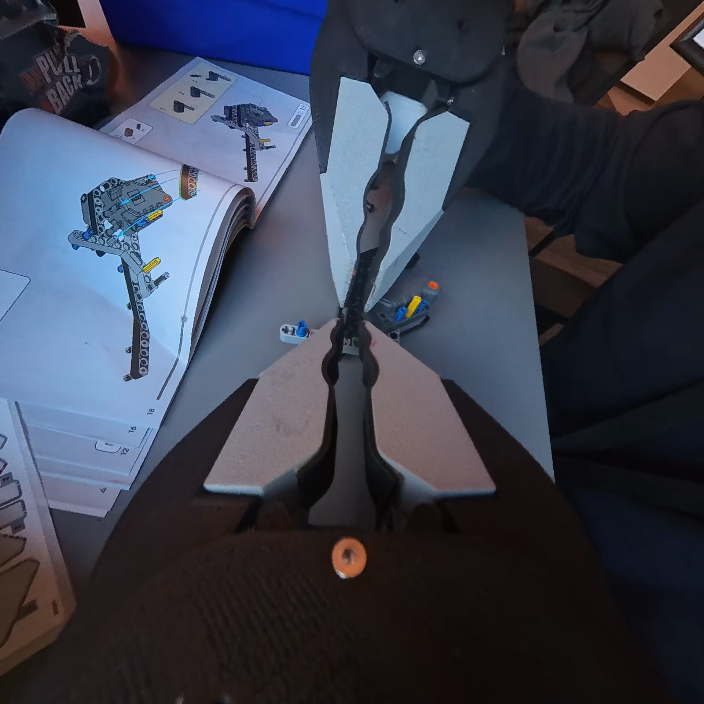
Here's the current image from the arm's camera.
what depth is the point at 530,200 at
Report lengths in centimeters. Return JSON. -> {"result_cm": 31.9}
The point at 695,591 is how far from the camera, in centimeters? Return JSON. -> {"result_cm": 14.8}
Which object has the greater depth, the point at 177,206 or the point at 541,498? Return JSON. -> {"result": "point at 177,206"}
